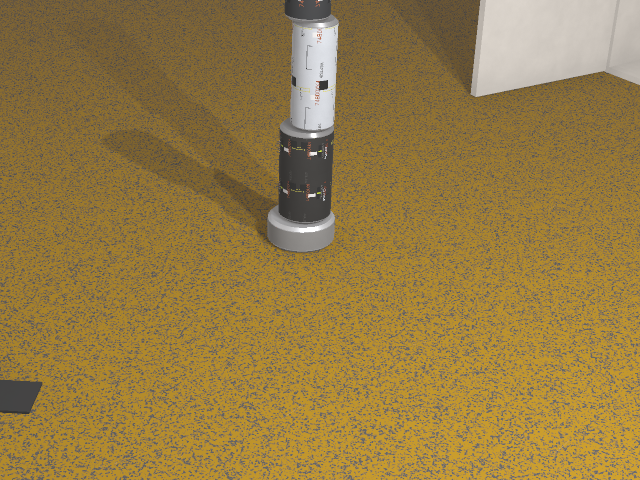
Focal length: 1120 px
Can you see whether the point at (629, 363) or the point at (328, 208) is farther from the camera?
The point at (328, 208), I'd say.

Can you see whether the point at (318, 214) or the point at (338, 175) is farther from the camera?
The point at (338, 175), I'd say.

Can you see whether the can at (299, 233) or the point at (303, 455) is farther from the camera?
The can at (299, 233), I'd say.

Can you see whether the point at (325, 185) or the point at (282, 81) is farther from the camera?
The point at (282, 81), I'd say.

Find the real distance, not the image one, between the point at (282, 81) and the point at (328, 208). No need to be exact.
0.6 metres or so.

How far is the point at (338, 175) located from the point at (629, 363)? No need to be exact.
Straight line: 0.6 metres.

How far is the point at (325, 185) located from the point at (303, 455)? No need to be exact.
Approximately 0.4 metres.

